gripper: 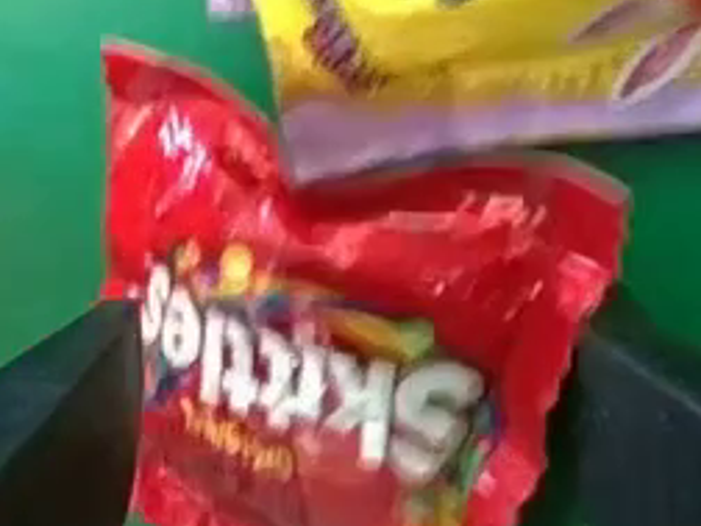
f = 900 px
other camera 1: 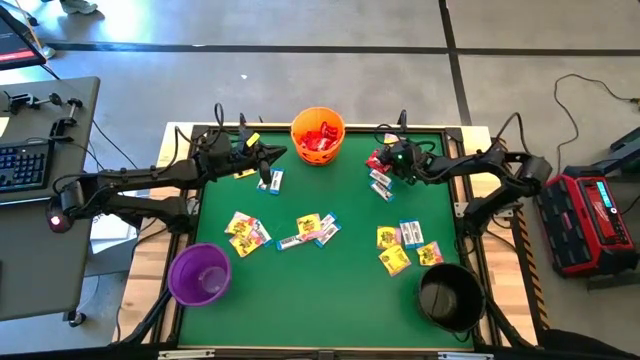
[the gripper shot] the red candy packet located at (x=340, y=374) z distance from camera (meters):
0.114
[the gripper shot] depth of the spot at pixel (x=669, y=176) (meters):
0.104
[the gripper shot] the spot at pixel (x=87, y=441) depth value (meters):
0.079
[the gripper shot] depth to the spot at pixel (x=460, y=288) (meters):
0.106
